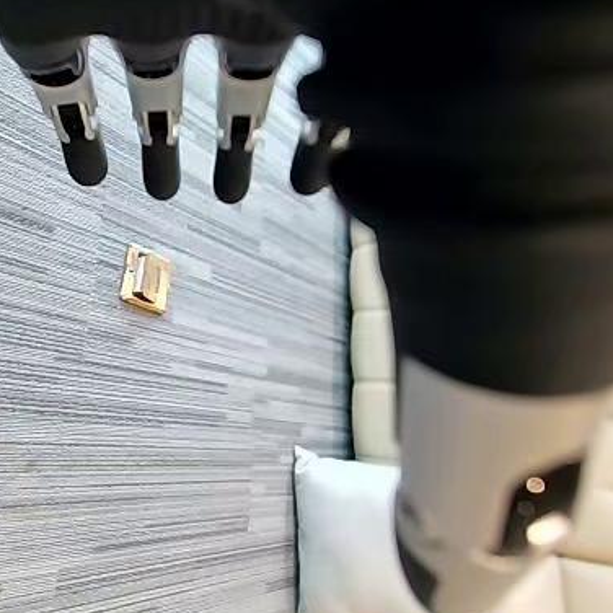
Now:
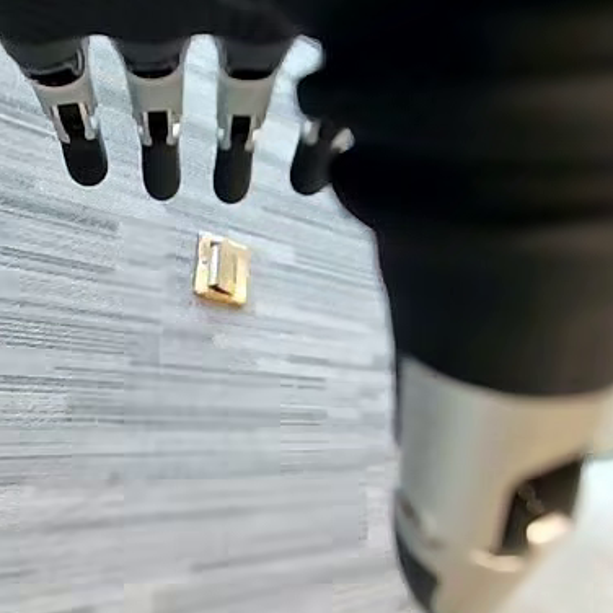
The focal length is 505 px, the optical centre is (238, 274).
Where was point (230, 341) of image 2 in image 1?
[147, 345]
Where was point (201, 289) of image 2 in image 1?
[126, 295]
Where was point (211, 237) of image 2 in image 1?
[139, 248]
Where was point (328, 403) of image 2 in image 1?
[227, 406]
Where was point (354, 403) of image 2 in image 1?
[248, 408]
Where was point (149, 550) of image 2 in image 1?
[55, 533]
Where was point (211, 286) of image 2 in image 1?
[135, 293]
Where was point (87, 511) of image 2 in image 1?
[0, 494]
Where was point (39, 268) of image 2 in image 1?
out of view
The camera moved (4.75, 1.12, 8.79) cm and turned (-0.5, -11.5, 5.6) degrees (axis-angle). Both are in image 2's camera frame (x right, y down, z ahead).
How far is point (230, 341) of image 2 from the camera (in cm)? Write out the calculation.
Match in image 1: (147, 345)
Lens distortion: small
With the camera's turn undone = (147, 345) rotated by (0.5, 11.5, -5.6) degrees = (256, 343)
Shift in x = 256 - 230 = 26 px
Pixels from centre = 256 - 238 = 18 px
Depth = (focal length * move right - pixels from centre * move ahead) / shift = (505 * 4.75 - 18 * 8.79) / 26 = (2398.75 - 158.22) / 26 = 2240.53 / 26 = 86.2 cm
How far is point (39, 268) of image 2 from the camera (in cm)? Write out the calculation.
Match in image 1: out of view, so can't triangulate
Depth: about 69.1 cm
